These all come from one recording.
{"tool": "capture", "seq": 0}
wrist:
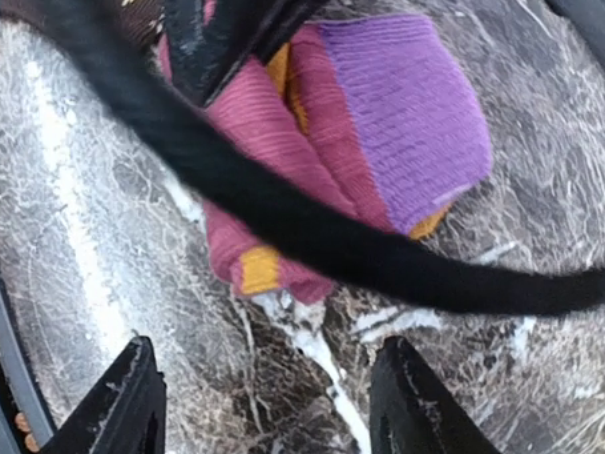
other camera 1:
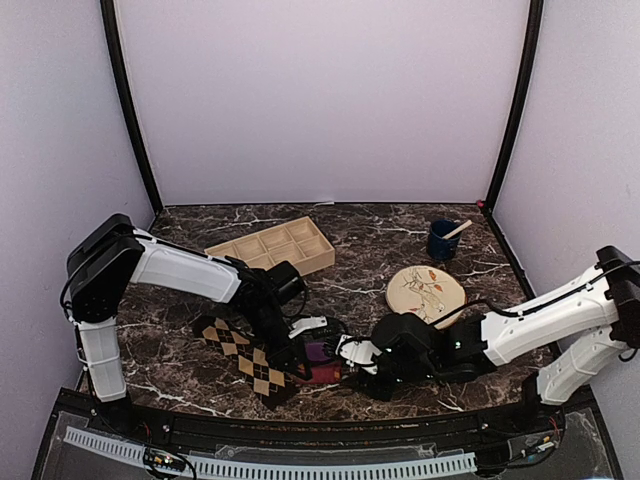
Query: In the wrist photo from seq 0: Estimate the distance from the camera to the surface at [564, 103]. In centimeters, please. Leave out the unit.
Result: 17.1
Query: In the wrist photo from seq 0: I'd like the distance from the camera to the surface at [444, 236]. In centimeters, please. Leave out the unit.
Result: 15.7
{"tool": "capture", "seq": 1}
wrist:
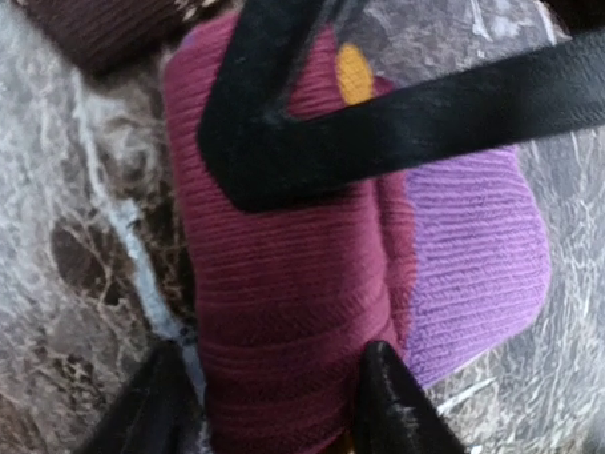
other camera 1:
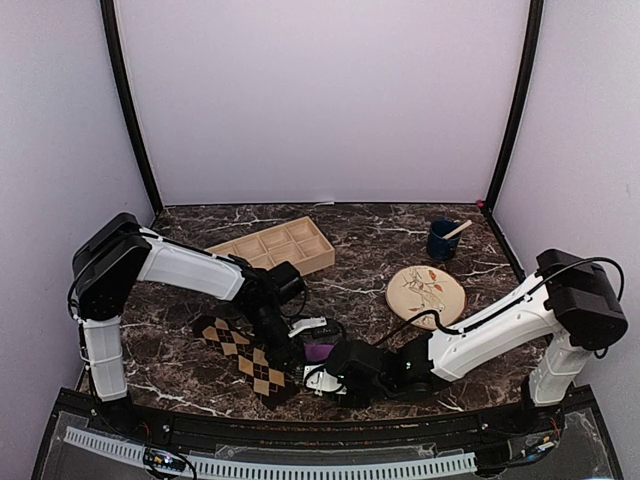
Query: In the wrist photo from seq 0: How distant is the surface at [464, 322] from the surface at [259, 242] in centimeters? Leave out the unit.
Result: 8.6
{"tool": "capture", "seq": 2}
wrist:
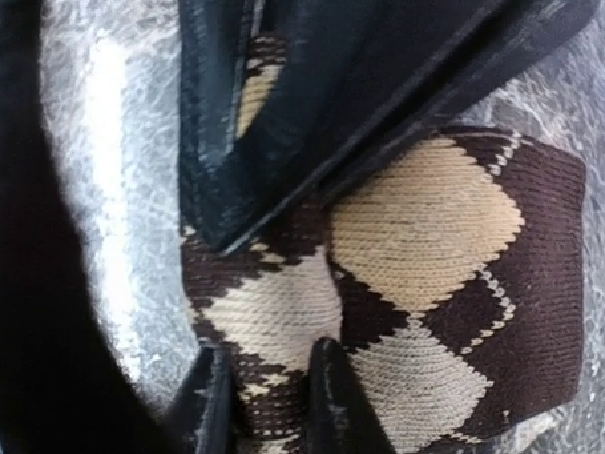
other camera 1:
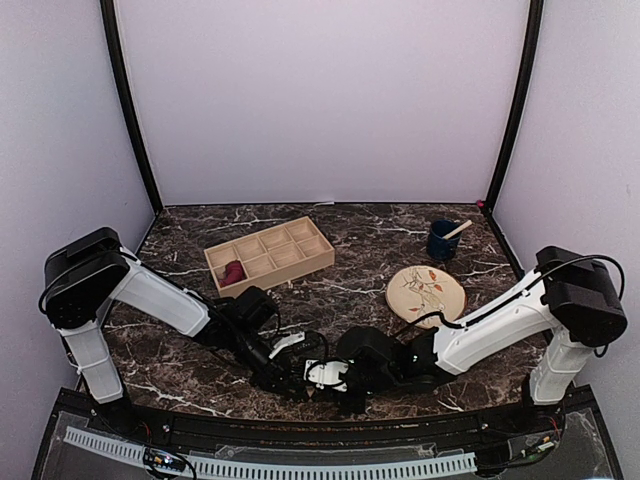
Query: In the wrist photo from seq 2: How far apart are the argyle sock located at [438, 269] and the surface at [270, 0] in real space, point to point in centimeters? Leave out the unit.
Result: 6.0
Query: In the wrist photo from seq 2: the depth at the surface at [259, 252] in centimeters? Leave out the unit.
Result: 7.7
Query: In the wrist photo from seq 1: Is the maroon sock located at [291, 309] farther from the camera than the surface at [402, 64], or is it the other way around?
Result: surface at [402, 64]
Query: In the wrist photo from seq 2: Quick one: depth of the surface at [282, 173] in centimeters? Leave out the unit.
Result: 6.6
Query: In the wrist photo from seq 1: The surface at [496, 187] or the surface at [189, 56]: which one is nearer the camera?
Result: surface at [189, 56]
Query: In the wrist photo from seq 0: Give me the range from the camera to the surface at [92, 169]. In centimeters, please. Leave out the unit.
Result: 14.1
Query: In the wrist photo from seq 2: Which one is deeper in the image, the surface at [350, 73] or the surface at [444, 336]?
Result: surface at [444, 336]
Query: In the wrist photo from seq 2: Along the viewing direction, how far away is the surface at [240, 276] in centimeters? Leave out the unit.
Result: 7.6
